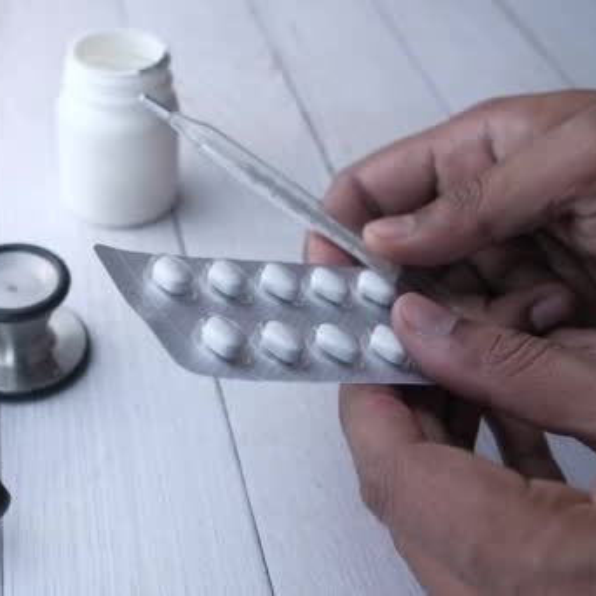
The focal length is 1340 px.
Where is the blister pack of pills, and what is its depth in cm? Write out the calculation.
Position in the image: (265, 316)
Edges: (115, 284), (426, 382)
Size in pixels = sqrt((426 - 115)**2 + (382 - 284)**2) = 326 px
True size ~ 9.1 cm
Depth = focal length * true size / size in pixels = 1340 * 9.1 / 326 = 37.4 cm
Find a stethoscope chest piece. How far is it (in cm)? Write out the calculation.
Position in the image: (20, 321)
Edges: (2, 244), (39, 396)
Size in pixels = sqrt((39 - 2)**2 + (396 - 244)**2) = 156 px
True size ~ 4.7 cm
Depth = focal length * true size / size in pixels = 1340 * 4.7 / 156 = 40.4 cm
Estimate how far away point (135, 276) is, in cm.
37.7
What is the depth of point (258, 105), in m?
0.545
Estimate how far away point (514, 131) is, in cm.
43.8
